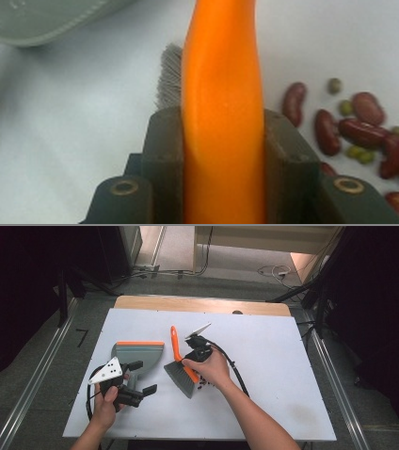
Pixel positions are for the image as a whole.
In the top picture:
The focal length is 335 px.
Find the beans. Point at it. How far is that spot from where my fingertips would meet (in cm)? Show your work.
Where the fingertips would meet: pixel (217, 159), depth ~ 11.2 cm
Beans: pixel (395, 157), depth ~ 10.9 cm
Forward = object depth - fingertip depth = 10.9 - 11.2 = -0.3 cm
Right of the fingertips ~ 5.8 cm
Down from the fingertips ~ -0.1 cm
Distance = sqrt(forward**2 + right**2 + down**2) = sqrt((-0.3)**2 + 5.8**2 + (-0.1)**2) = 5.8 cm
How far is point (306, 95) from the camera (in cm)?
12.4
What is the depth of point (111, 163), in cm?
16.8
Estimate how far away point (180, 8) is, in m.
0.152
